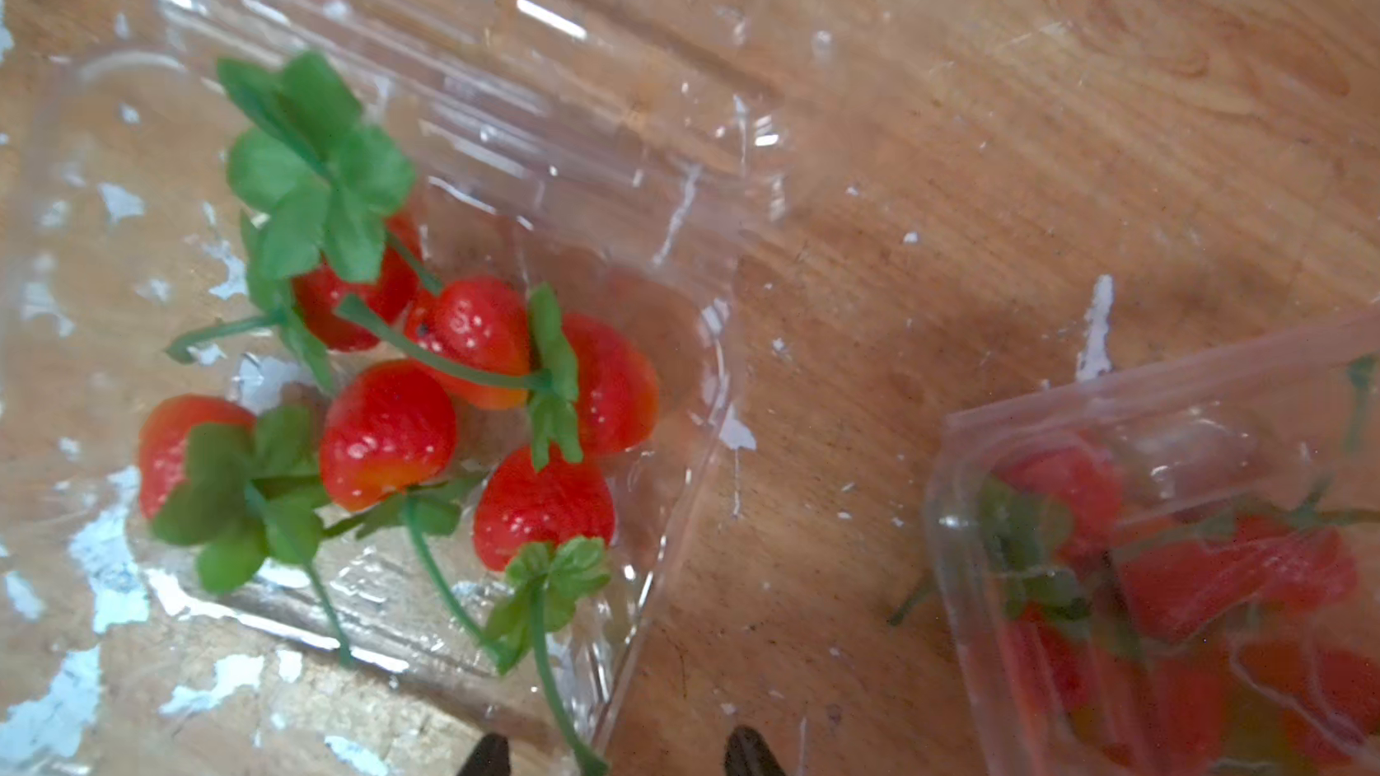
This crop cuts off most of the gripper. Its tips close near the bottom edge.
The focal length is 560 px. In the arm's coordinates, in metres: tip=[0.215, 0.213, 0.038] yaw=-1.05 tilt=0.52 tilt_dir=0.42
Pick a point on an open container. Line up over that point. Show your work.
Open container: at (44, 633)
Spot straight below the gripper: (619, 704)
Offset right in the picture ≈ -0.119 m
Offset up in the picture ≈ 0.015 m
Picture right, in the arm's axes = (cos(yaw), sin(yaw)) = (cos(-1.05), sin(-1.05)) = (0.498, -0.867)
Picture up, in the arm's axes = (-sin(yaw), cos(yaw)) = (0.867, 0.498)
Move = offset right * picture right + offset up * picture up = -0.119 * (0.498, -0.867) + 0.015 * (0.867, 0.498) = (-0.046, 0.111) m
New position = tip + move = (0.215, 0.213) + (-0.046, 0.111) = (0.169, 0.324) m
Length of the move = sqrt((-0.046)^2 + 0.111^2) = 0.120 m
Lined up already (within 0.02 m)? 0.120 >= 0.02, so no
